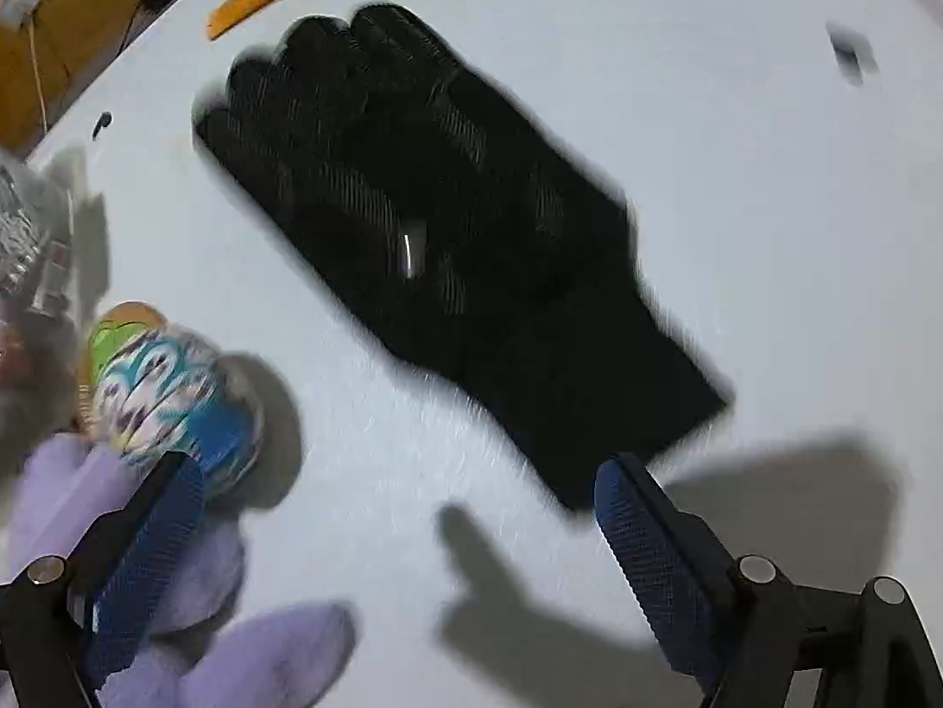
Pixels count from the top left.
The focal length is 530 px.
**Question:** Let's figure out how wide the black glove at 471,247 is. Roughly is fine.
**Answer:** around 10 centimetres

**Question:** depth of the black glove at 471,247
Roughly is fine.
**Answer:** around 19 centimetres

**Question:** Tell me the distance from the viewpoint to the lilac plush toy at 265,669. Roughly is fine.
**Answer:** around 18 centimetres

